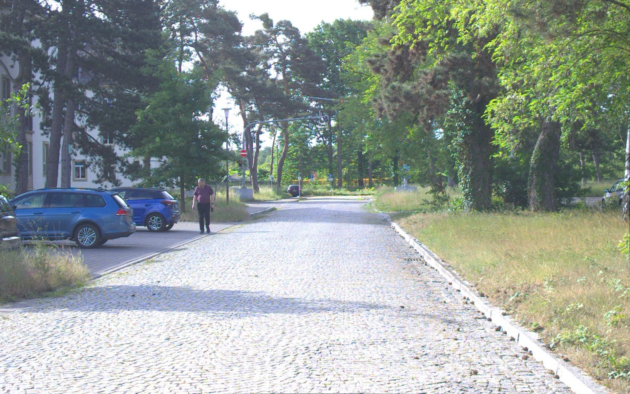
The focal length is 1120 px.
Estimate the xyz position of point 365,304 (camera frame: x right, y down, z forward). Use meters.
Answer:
(0.66, 1.39, 14.13)

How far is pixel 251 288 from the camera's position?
16.4 m

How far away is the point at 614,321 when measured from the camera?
10325mm

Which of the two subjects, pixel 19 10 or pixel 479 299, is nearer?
pixel 479 299

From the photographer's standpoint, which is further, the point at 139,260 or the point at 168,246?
the point at 168,246

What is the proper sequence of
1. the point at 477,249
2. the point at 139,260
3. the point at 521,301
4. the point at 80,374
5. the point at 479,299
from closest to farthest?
1. the point at 80,374
2. the point at 521,301
3. the point at 479,299
4. the point at 477,249
5. the point at 139,260

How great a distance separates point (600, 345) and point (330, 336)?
287 centimetres

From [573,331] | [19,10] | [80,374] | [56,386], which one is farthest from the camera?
[19,10]

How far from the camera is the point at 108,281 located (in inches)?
747

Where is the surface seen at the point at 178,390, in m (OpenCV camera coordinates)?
(-0.98, 1.44, 8.25)

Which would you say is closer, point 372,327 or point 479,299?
point 372,327

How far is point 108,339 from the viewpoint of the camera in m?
11.0

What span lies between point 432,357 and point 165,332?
300 centimetres

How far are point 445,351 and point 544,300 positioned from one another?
2.36 m

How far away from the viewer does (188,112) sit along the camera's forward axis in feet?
164

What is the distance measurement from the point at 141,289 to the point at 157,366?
7.59 m

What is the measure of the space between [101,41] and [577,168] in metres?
24.8

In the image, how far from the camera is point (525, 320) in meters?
11.8

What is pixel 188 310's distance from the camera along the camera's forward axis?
44.5 ft

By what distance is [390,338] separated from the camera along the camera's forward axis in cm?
1101

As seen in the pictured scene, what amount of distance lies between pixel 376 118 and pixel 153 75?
16887mm

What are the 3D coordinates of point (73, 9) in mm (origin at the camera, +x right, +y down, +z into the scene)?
(-12984, -9929, 61080)

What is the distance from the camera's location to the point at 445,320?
12622mm
